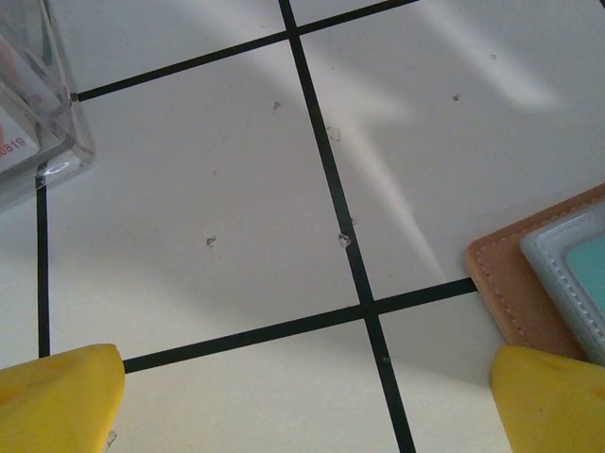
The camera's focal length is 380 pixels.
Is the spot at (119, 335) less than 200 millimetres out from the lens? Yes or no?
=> yes
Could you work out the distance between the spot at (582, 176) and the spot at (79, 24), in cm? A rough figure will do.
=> 19 centimetres
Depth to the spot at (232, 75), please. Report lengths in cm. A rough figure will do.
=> 13 centimetres
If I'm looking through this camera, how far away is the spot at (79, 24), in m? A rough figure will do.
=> 0.15 metres
